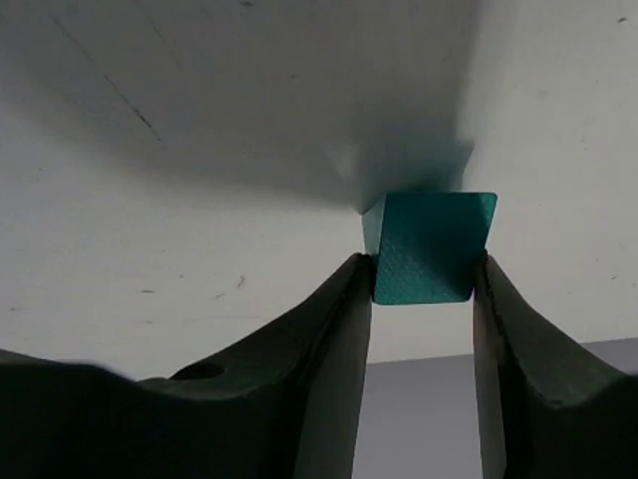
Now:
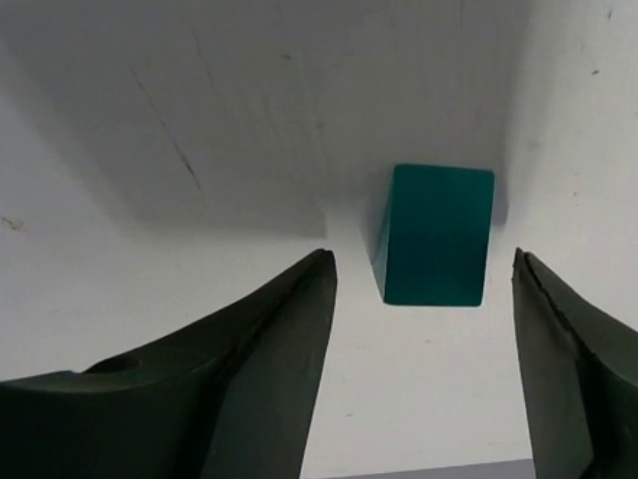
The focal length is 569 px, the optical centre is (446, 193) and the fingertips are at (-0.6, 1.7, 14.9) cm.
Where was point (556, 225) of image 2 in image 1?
[559, 168]
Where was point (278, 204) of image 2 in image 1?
[252, 156]
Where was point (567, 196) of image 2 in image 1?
[574, 142]
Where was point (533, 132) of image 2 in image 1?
[543, 81]
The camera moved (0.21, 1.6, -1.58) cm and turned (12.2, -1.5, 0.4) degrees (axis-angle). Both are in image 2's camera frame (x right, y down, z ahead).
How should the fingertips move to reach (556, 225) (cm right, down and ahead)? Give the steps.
Match in image 1: (559, 168)
Lens distortion: small
With the camera's turn undone = (559, 168) rotated by (-12.2, 1.5, -0.4) degrees = (576, 289)
Disparity in y = 289 - 225 = 64 px
Pixels from centre = 289 - 193 = 96 px
Depth = (focal length * move down - pixels from centre * move ahead) / disparity = (569 * 1.6 - 96 * (-1.58)) / 64 = (910.4 - (-151.68)) / 64 = 1062.08 / 64 = 16.6 cm
Right of the camera = (x - centre x) * depth / focal length = (556 - 446) * 16.6 / 569 = 3.2 cm
Down from the camera = (y - centre y) * depth / focal length = (225 - 193) * 16.6 / 569 = 0.9 cm
Offset = (right, down, depth) - fingertips = (3.2, 0.9, 16.6) - (-0.6, 1.7, 14.9) = (3.8, -0.8, 1.7) cm
Between the fingers? no
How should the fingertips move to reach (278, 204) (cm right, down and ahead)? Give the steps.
Match in image 1: (252, 156)
Lens distortion: small
With the camera's turn undone = (252, 156) rotated by (-12.2, 1.5, -0.4) degrees = (267, 279)
Disparity in y = 279 - 204 = 75 px
Pixels from centre = 279 - 193 = 86 px
Depth = (focal length * move down - pixels from centre * move ahead) / disparity = (569 * 1.6 - 86 * (-1.58)) / 75 = (910.4 - (-135.88)) / 75 = 1046.28 / 75 = 14.0 cm
Right of the camera = (x - centre x) * depth / focal length = (278 - 446) * 14.0 / 569 = -4.1 cm
Down from the camera = (y - centre y) * depth / focal length = (204 - 193) * 14.0 / 569 = 0.3 cm
Offset = (right, down, depth) - fingertips = (-4.1, 0.3, 14.0) - (-0.6, 1.7, 14.9) = (-3.5, -1.4, -0.9) cm
Between the fingers? maybe
